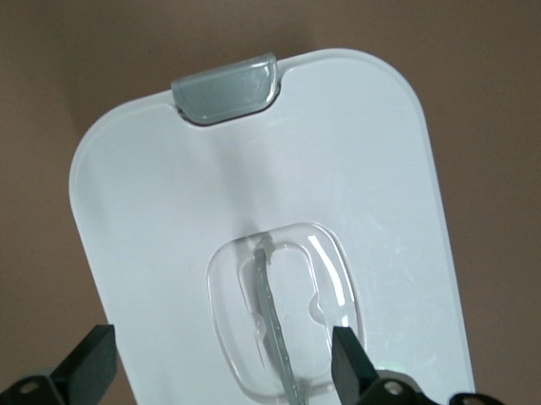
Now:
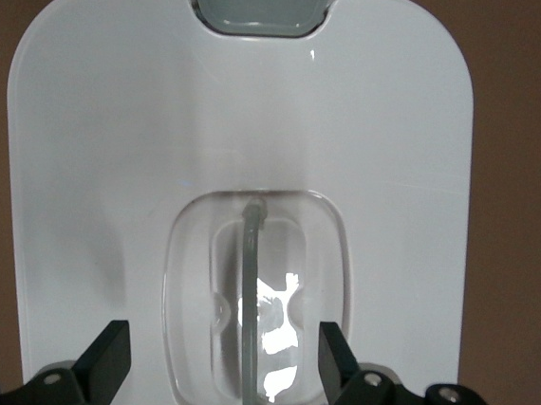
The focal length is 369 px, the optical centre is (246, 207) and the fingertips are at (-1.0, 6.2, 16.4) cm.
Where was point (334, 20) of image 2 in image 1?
[286, 88]
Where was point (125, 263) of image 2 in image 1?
[182, 304]
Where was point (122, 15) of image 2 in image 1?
[133, 135]
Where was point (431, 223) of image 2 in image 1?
[408, 221]
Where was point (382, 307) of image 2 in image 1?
[384, 295]
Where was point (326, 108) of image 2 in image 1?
[298, 156]
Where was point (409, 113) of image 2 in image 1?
[366, 140]
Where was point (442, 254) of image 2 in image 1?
[424, 243]
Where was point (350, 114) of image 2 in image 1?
[318, 155]
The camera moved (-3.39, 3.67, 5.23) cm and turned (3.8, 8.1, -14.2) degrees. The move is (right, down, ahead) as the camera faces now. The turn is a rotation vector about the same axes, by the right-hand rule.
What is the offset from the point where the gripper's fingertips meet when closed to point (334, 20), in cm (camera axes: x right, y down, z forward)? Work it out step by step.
In image 1: (286, 88)
Lens distortion: small
Corrected for the turn = (286, 88) rotated by (-3.8, -8.1, 14.2) degrees = (258, 122)
Disparity in y = 122 − 20 = 102 px
Pixels from centre = 122 − 207 = -85 px
Depth = (focal length × move down − pixels from centre × move ahead) ÷ disparity = (369 × 3.67 − (-85) × 5.23) ÷ 102 = (1354.23 − (-444.55)) ÷ 102 = 1798.78 ÷ 102 = 17.6 cm
Right of the camera = (x − centre x) × depth ÷ focal length = (334 − 246) × 17.6 ÷ 369 = 4.2 cm
Down from the camera = (y − centre y) × depth ÷ focal length = (20 − 207) × 17.6 ÷ 369 = -8.9 cm
From the fingertips = (right, down, depth) − fingertips = (4.2, -8.9, 17.6) − (-1.0, 6.2, 16.4) = (5.2, -15.1, 1.2) cm
Between the fingers? no
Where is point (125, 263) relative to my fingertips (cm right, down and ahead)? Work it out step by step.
In image 1: (182, 304)
Lens distortion: small
Corrected for the turn = (182, 304) rotated by (-3.8, -8.1, 14.2) degrees = (99, 308)
Disparity in y = 308 − 263 = 45 px
Pixels from centre = 308 − 207 = 101 px
Depth = (focal length × move down − pixels from centre × move ahead) ÷ disparity = (369 × 3.67 − 101 × 5.23) ÷ 45 = (1354.23 − 528.23) ÷ 45 = 826 ÷ 45 = 18.4 cm
Right of the camera = (x − centre x) × depth ÷ focal length = (125 − 246) × 18.4 ÷ 369 = -6.0 cm
Down from the camera = (y − centre y) × depth ÷ focal length = (263 − 207) × 18.4 ÷ 369 = 2.8 cm
From the fingertips = (right, down, depth) − fingertips = (-6.0, 2.8, 18.4) − (-1.0, 6.2, 16.4) = (-5.0, -3.4, 2.0) cm
Between the fingers? no
